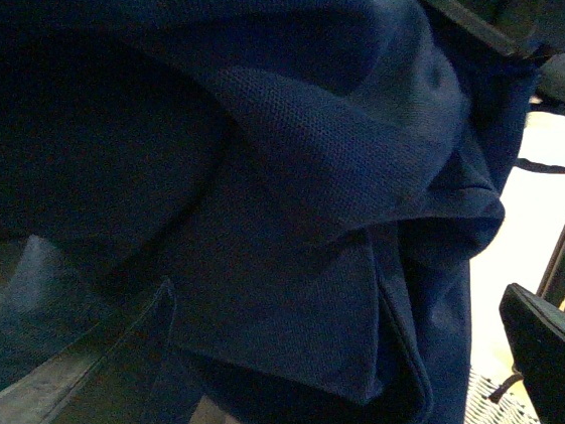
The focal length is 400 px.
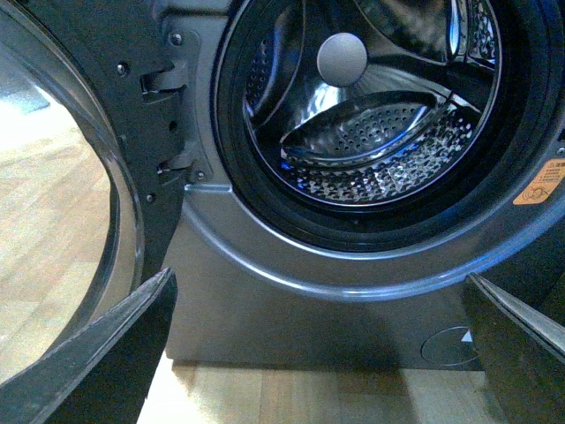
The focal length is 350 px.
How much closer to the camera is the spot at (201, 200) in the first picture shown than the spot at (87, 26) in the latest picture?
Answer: 5.6 inches
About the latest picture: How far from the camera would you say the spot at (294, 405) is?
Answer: 23.8 inches
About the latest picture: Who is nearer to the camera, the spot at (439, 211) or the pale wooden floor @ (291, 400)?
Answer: the spot at (439, 211)
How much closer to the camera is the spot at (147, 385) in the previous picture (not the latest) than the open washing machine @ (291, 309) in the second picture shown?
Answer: 18.3 inches
